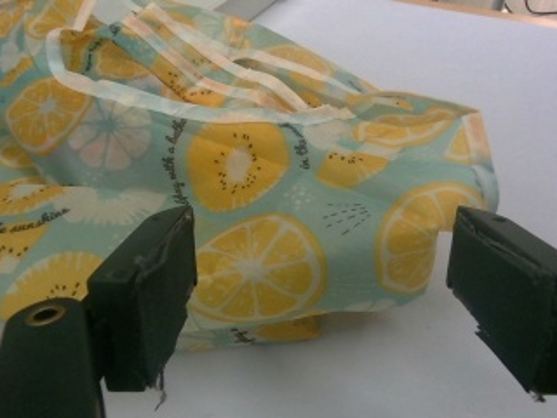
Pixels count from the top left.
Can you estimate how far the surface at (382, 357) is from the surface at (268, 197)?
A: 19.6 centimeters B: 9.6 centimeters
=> B
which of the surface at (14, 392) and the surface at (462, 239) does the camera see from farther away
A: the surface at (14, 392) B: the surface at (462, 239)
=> B
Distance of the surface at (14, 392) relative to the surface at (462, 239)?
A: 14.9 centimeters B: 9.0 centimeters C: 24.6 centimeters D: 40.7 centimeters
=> B
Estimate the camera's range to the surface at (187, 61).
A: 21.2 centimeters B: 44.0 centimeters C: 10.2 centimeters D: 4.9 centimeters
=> A
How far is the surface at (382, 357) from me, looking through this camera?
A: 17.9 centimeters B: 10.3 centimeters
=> A
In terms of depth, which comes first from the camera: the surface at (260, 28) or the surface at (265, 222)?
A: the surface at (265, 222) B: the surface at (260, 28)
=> A
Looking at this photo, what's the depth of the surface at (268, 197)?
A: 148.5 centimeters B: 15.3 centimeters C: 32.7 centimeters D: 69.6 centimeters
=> B
